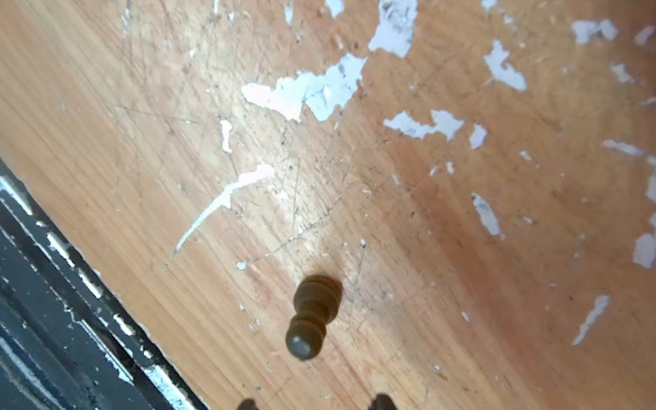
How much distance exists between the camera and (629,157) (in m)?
0.11

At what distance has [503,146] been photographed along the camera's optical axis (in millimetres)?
115

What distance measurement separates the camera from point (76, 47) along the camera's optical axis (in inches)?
4.99

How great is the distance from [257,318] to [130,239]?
0.06 meters

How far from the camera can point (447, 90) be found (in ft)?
0.37

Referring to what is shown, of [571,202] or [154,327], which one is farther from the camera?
[154,327]

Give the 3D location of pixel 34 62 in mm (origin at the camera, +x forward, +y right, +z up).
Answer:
(131, -103, 47)

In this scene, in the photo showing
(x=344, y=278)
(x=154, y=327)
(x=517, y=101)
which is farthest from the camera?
(x=154, y=327)

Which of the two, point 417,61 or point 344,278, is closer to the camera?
point 417,61

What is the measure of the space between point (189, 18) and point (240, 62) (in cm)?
2.0

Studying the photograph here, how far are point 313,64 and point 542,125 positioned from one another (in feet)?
0.22

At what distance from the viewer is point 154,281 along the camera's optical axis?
0.498 feet

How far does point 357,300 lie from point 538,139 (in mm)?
75

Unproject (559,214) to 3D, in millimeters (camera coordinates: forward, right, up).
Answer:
(118, 69, -2)

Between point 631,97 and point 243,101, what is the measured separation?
0.11 m

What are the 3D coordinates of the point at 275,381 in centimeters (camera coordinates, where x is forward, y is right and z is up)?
(15.8, -2.2, -6.6)

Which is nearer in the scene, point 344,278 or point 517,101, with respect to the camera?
point 517,101

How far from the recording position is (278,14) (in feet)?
0.37

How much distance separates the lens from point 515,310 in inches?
5.15

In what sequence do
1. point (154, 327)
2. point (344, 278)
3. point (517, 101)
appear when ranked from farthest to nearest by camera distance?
point (154, 327), point (344, 278), point (517, 101)

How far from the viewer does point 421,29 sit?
0.11m

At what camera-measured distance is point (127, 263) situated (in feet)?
0.50
